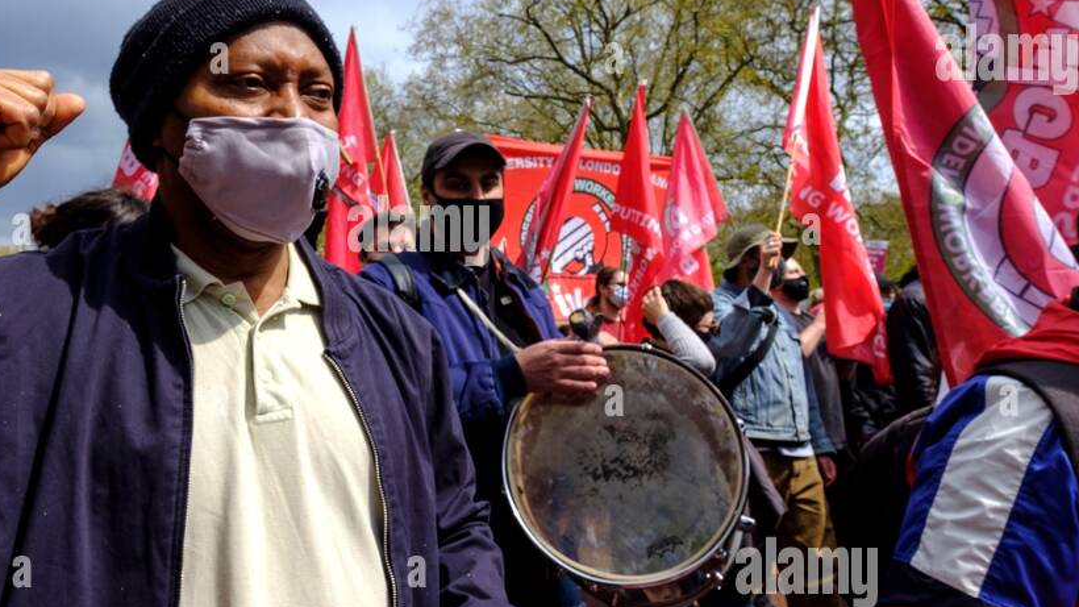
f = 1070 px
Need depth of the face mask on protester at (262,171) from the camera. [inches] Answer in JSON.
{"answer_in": 41.1}
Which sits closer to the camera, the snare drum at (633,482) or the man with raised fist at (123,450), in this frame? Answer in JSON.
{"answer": "man with raised fist"}
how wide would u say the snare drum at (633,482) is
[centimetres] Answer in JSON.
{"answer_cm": 35.7}
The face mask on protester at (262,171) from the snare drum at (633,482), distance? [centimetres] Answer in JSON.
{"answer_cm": 93.3}
